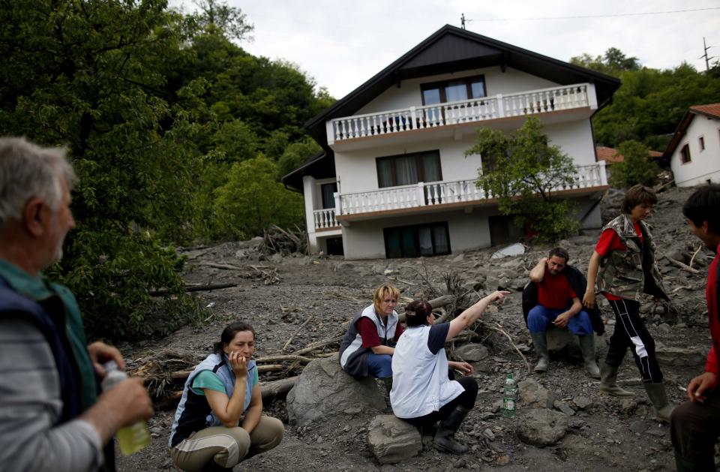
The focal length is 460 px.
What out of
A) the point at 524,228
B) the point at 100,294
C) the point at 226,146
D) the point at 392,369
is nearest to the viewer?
the point at 392,369

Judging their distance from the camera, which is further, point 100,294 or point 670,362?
point 100,294

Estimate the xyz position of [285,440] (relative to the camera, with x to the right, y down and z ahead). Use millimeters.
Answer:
(-695, 1908, 4332)

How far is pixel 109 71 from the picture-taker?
762 cm

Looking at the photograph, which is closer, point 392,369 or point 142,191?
point 392,369

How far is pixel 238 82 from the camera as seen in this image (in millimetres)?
38125

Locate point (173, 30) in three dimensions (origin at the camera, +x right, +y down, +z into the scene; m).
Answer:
(-3.28, -3.62, 8.18)

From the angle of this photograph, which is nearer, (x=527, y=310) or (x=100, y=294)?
(x=527, y=310)

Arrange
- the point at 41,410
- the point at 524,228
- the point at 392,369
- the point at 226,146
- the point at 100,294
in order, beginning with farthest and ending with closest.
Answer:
the point at 226,146 > the point at 524,228 > the point at 100,294 > the point at 392,369 > the point at 41,410

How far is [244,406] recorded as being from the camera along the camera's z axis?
10.5ft

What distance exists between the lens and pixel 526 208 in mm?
15070

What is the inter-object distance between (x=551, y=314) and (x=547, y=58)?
14.4 meters

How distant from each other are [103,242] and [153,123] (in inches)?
86.0

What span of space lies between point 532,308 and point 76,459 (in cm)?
500

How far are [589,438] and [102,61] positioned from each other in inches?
328

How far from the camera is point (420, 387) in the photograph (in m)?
3.85

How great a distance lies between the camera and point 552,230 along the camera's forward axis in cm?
1472

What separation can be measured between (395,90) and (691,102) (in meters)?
30.1

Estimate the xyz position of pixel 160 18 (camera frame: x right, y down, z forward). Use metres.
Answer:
(-3.42, -3.74, 7.98)

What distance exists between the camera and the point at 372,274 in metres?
13.5

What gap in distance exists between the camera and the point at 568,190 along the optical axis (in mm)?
16016

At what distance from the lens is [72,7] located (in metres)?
7.38

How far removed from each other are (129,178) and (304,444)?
543 cm
